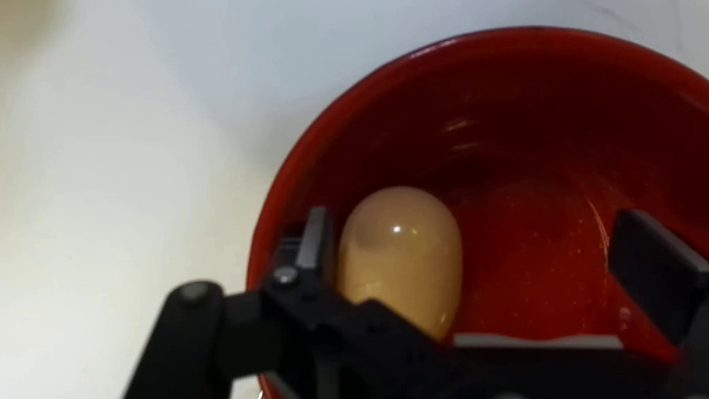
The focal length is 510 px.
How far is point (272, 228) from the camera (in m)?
0.160
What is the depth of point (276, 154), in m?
0.215
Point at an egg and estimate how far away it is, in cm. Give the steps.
Position in the image: (405, 245)
Edges: (344, 227), (462, 279)
Span in the image = sqrt((462 - 344)^2 + (279 - 227)^2) = 129 px
Real span: about 5.0 cm
Depth = focal length * real span / span in the image = 510 * 5.0 / 129 = 19.8 cm
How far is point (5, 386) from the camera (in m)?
0.236
